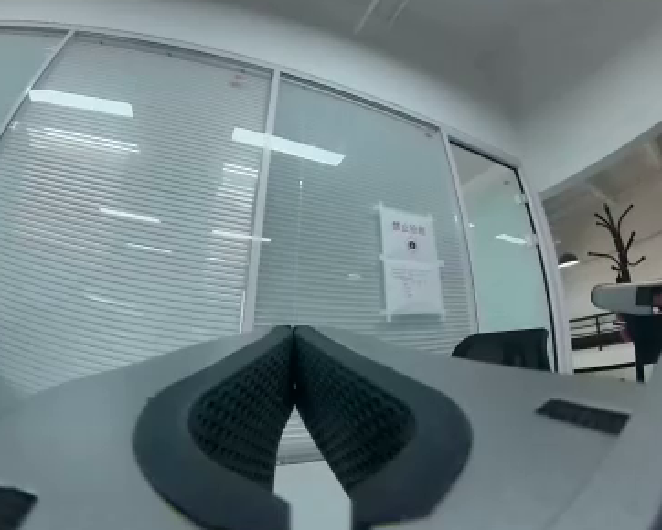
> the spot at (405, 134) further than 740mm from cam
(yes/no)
Yes.
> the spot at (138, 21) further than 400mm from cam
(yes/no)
Yes.
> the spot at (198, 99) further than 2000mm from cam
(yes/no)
No.
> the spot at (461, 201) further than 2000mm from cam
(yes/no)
No.
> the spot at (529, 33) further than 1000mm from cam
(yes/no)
Yes.
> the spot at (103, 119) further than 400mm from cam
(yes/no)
Yes.
